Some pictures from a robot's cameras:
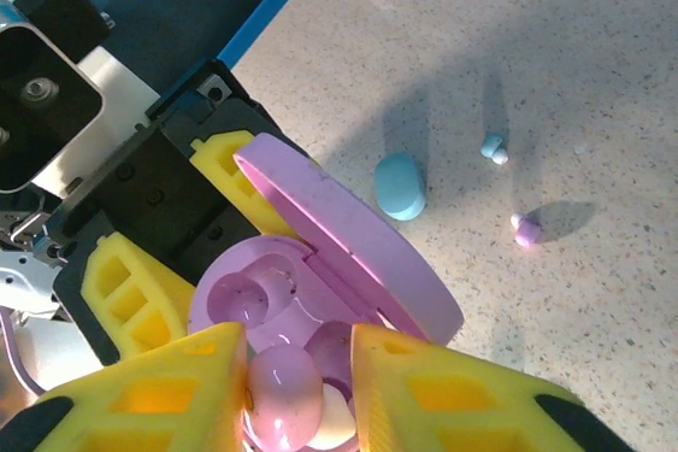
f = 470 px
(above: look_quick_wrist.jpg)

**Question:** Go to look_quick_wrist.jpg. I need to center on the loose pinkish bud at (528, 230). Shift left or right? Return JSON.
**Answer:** {"value": "right"}

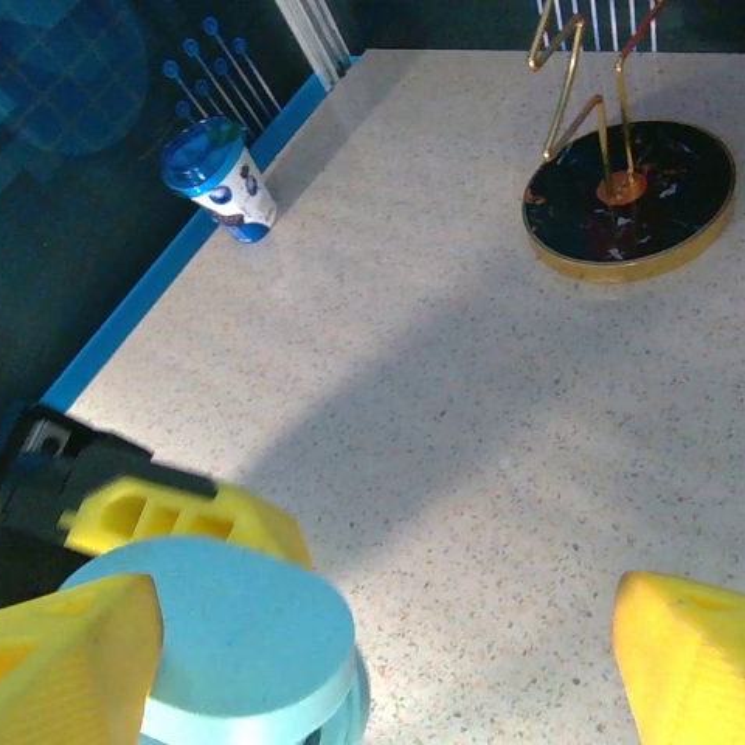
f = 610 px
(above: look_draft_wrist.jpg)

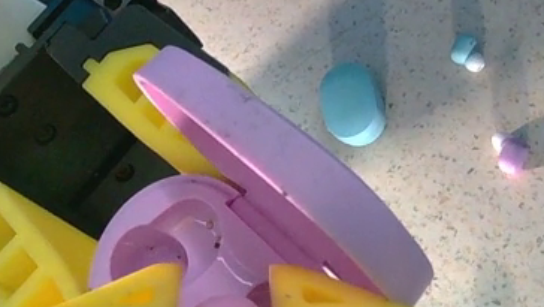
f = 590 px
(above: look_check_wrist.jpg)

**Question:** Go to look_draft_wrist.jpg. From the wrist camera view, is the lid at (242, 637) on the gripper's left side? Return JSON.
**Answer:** {"value": true}

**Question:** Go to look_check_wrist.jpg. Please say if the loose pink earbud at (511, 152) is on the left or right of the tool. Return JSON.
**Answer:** {"value": "right"}

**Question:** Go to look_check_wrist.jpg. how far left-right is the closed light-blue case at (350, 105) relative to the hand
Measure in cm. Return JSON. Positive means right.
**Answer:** {"right_cm": 8.7}

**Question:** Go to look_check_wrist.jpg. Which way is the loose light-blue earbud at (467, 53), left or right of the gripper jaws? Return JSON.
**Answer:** {"value": "right"}

